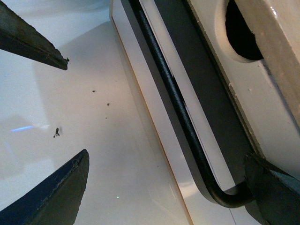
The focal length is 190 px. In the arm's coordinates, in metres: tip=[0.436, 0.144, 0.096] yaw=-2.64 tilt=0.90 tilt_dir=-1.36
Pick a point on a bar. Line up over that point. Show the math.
Bar: pixel (178, 103)
Going straight down, the gripper lands at: (112, 168)
Offset right in the picture ≈ 0.006 m
Offset up in the picture ≈ 0.029 m
Picture right, in the arm's axes = (cos(yaw), sin(yaw)) = (cos(-2.64), sin(-2.64)) = (-0.877, -0.481)
Picture up, in the arm's axes = (-sin(yaw), cos(yaw)) = (0.481, -0.877)
Move = offset right * picture right + offset up * picture up = 0.006 * (-0.877, -0.481) + 0.029 * (0.481, -0.877) = (0.009, -0.028) m
Goal = tip + move = (0.436, 0.144) + (0.009, -0.028) = (0.445, 0.116) m
Length of the move = sqrt(0.009^2 + (-0.028)^2) = 0.029 m
Lined up before the move (within 0.02 m)? 0.029 >= 0.02, so no
